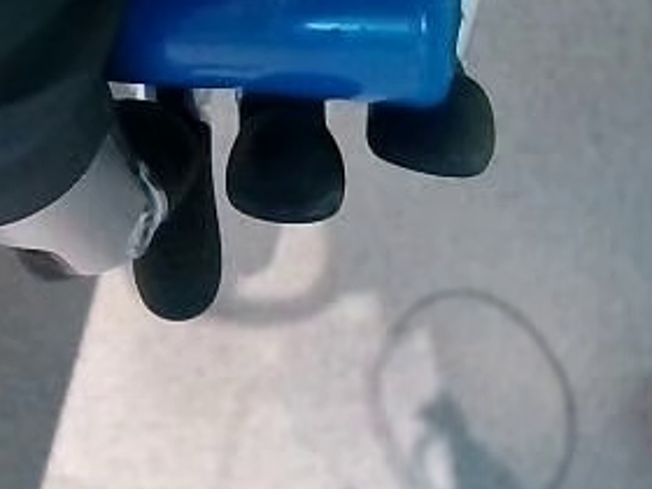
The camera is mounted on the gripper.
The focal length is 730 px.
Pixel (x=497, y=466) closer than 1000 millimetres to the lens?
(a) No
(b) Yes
b
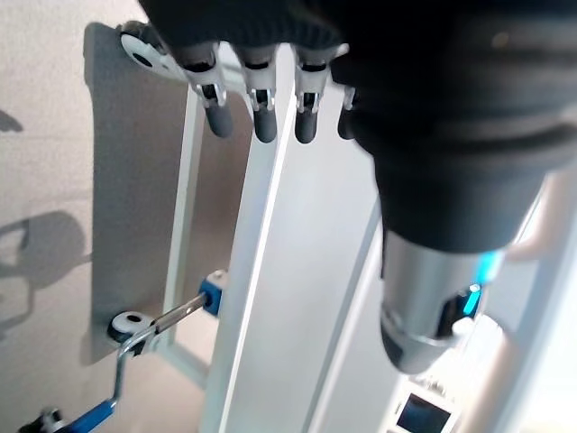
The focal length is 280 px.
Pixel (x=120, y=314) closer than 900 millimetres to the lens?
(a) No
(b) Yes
b
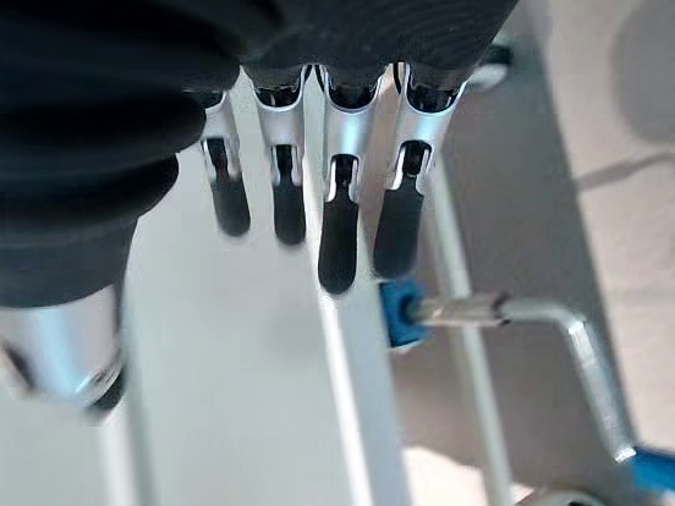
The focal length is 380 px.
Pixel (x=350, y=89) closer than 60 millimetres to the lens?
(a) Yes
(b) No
b
